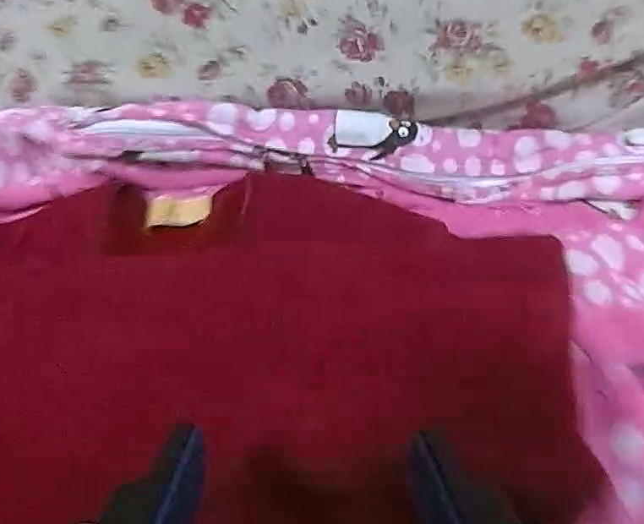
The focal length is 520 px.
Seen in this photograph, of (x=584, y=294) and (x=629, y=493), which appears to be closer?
(x=629, y=493)

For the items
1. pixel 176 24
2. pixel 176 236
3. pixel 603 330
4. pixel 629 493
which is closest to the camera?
pixel 629 493

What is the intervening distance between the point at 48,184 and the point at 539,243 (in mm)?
319

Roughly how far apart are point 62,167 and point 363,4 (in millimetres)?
234

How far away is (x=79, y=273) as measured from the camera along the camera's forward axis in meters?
0.251

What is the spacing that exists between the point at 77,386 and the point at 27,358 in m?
0.039

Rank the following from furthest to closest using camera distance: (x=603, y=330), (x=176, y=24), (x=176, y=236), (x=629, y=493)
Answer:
(x=176, y=24) > (x=176, y=236) > (x=603, y=330) > (x=629, y=493)

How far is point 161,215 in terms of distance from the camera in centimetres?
29.5

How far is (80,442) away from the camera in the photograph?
17.4cm

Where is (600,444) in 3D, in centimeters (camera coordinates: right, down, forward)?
(9.9, 6.2, 15.6)

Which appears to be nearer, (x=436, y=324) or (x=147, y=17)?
(x=436, y=324)

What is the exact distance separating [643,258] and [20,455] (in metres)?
0.305

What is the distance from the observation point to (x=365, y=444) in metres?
0.164

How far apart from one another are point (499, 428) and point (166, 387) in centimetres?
12.6

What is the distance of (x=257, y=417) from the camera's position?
0.176 meters

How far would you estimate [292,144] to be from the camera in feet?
0.975

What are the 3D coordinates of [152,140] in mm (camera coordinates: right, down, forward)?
(-102, -75, 297)

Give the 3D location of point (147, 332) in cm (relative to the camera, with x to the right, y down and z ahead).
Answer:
(-7.6, 3.0, 21.6)

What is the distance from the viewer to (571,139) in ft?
0.931

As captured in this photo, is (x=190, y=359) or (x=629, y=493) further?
(x=190, y=359)

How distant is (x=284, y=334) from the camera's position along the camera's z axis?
0.679 ft

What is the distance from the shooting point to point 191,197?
0.992 ft

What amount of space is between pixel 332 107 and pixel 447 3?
104mm
